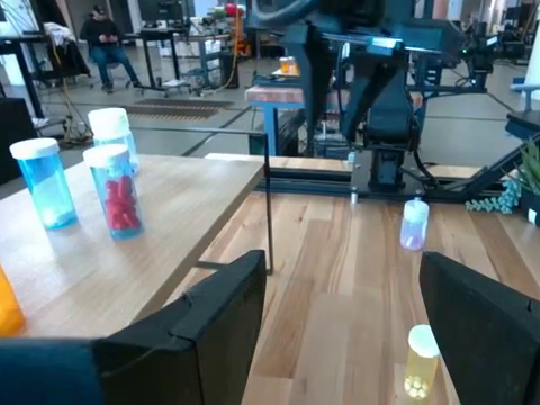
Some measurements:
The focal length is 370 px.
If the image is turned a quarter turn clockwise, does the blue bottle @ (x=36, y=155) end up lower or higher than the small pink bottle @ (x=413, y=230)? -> higher
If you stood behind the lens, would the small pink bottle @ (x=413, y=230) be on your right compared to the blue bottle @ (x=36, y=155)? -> yes
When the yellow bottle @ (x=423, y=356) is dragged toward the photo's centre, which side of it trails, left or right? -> right
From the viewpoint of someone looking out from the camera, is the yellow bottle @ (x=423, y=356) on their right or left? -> right
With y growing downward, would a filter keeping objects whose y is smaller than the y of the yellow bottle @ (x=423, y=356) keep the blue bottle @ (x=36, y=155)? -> yes
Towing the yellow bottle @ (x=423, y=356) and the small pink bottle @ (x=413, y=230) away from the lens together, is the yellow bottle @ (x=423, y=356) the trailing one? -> yes
